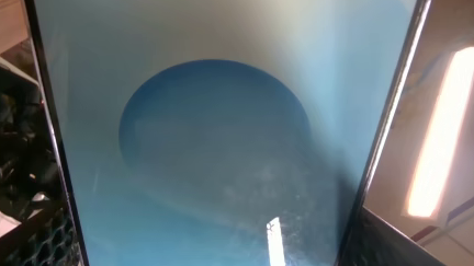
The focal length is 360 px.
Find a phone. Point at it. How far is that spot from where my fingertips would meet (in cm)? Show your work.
Where the fingertips would meet: at (209, 217), depth ~ 9.5 cm
Phone: at (225, 15), depth ~ 6.3 cm
Forward = object depth - fingertip depth = 6.3 - 9.5 = -3.2 cm
Right of the fingertips ~ 0.3 cm
Down from the fingertips ~ -4.7 cm
Straight-line distance = sqrt(forward**2 + right**2 + down**2) = sqrt((-3.2)**2 + 0.3**2 + (-4.7)**2) = 5.7 cm
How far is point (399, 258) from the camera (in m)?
0.065
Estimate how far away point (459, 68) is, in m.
2.239
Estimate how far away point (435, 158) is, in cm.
234.2
